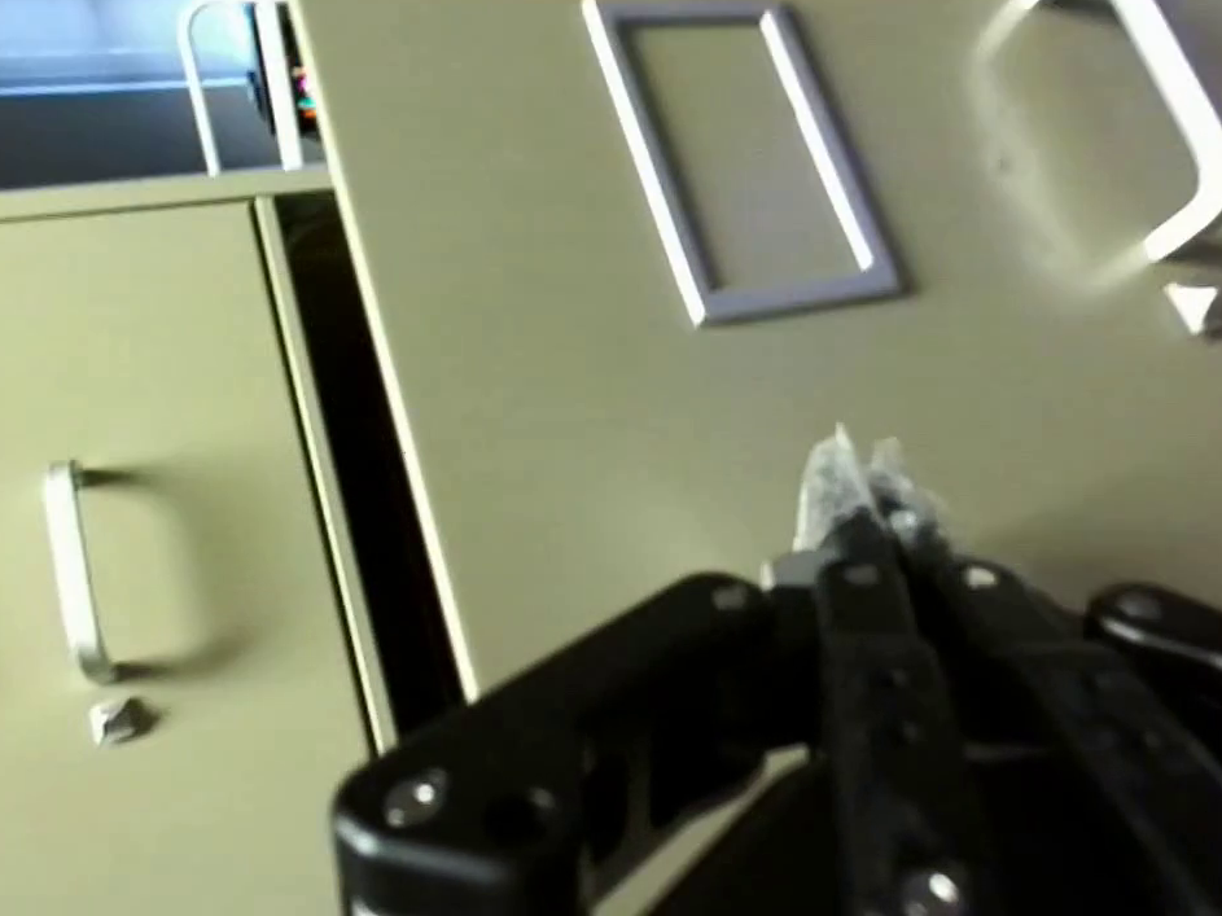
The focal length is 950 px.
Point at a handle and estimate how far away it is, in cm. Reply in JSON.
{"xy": [61, 483], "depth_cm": 42.3}
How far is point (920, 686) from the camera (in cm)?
9.6
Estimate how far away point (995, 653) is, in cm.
10.6
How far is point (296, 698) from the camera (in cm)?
41.9
